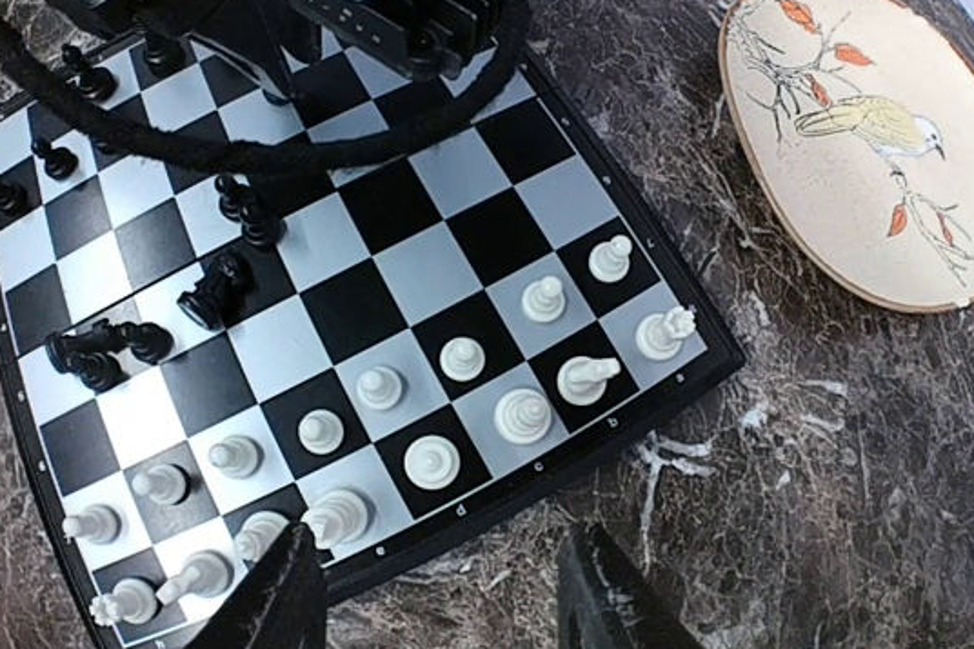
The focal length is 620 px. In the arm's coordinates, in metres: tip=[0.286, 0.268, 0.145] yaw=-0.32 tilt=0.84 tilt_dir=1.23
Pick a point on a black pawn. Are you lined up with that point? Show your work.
Black pawn: pixel (59, 160)
Spot straight below the gripper: (436, 515)
Gap right in the picture ≈ -0.171 m
Gap up in the picture ≈ 0.139 m
Picture right, in the arm's axes = (cos(yaw), sin(yaw)) = (cos(-0.32), sin(-0.32)) = (0.949, -0.315)
Picture up, in the arm's axes = (-sin(yaw), cos(yaw)) = (0.315, 0.949)
Move = gap right × picture right + gap up × picture up = -0.171 × (0.949, -0.315) + 0.139 × (0.315, 0.949) = (-0.118, 0.186) m
Goal = tip + move = (0.286, 0.268) + (-0.118, 0.186) = (0.168, 0.454) m
Distance to move = √((-0.118)² + 0.186²) = 0.220 m
Lined up (within 0.02 m)? 0.220 ≥ 0.02, so no
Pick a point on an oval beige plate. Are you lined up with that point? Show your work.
Oval beige plate: pixel (874, 135)
Spot straight below the gripper: (436, 515)
Gap right in the picture ≈ 0.226 m
Gap up in the picture ≈ 0.159 m
Picture right, in the arm's axes = (cos(yaw), sin(yaw)) = (cos(-0.32), sin(-0.32)) = (0.949, -0.315)
Picture up, in the arm's axes = (-sin(yaw), cos(yaw)) = (0.315, 0.949)
Move = gap right × picture right + gap up × picture up = 0.226 × (0.949, -0.315) + 0.159 × (0.315, 0.949) = (0.265, 0.080) m
Goal = tip + move = (0.286, 0.268) + (0.265, 0.080) = (0.551, 0.348) m
Distance to move = √(0.265² + 0.080²) = 0.277 m
Lined up (within 0.02 m)? 0.277 ≥ 0.02, so no
